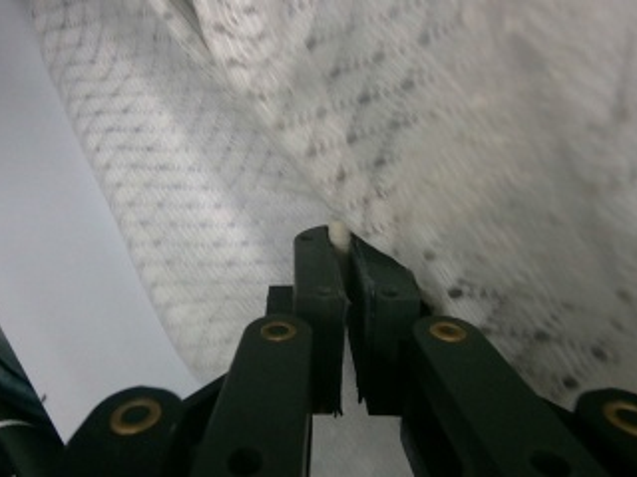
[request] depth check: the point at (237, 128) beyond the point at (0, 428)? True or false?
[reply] False
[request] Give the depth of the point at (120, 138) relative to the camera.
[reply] I'd estimate 5.2in.
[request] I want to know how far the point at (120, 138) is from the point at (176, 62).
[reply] Around 1.1in, point to point.
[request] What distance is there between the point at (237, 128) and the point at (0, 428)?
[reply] Just about 6.6in.
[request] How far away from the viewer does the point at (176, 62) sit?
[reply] It's 5.1in away.
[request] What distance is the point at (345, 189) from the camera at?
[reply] I'd say 3.9in.
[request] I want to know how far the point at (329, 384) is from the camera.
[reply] Depth: 2.9in.
